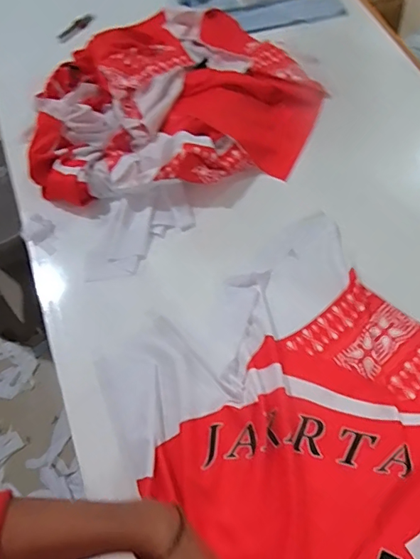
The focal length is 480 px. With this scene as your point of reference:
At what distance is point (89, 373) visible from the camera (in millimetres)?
677

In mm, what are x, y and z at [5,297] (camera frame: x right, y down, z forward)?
(-582, 51, 1385)

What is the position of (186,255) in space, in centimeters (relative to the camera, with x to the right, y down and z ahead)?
(-3.6, -3.8, 74.5)

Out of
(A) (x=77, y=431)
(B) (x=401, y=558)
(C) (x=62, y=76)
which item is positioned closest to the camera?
(B) (x=401, y=558)

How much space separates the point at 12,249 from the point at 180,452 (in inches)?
34.13

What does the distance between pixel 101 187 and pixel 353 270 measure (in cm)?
42.1

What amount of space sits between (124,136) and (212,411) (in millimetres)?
462

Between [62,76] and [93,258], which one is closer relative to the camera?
[93,258]

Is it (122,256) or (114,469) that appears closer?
(114,469)

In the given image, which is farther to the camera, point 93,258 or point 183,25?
point 183,25

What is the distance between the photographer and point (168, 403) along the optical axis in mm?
637

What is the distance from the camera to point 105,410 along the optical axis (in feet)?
2.119

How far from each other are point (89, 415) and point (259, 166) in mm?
481

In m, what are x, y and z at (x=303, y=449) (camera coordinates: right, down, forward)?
(0.119, 0.216, 0.599)

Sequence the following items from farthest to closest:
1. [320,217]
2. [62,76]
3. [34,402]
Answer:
1. [34,402]
2. [62,76]
3. [320,217]

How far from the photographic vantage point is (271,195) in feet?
2.515

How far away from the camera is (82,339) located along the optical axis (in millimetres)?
705

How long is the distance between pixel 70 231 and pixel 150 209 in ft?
0.442

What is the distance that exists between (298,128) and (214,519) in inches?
25.10

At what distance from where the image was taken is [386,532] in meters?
0.551

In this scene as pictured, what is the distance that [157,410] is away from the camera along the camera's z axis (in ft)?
2.083

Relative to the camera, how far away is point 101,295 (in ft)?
2.404

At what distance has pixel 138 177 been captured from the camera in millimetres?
746
